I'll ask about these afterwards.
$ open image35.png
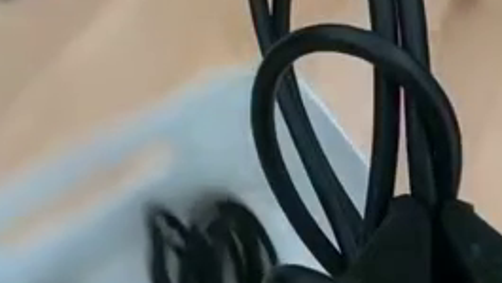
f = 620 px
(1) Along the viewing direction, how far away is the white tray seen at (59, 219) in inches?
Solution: About 9.8 inches
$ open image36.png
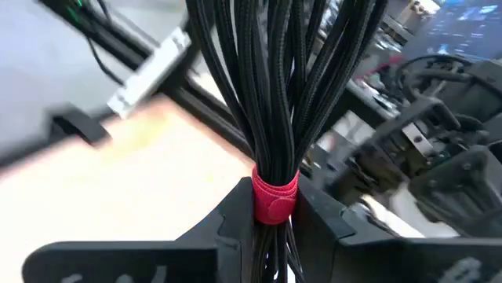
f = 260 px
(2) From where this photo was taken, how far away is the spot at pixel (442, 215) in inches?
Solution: About 7.6 inches
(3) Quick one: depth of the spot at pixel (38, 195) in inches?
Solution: About 8.4 inches
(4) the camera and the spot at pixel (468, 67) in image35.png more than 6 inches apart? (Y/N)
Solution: Y
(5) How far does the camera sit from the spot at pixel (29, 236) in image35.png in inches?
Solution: About 9.7 inches
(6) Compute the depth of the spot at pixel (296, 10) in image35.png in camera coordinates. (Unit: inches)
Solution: About 11.8 inches
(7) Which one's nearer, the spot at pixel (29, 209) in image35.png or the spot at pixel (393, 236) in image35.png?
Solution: The spot at pixel (393, 236) in image35.png
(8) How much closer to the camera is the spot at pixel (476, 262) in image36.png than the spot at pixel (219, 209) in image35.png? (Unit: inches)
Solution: 8.5 inches
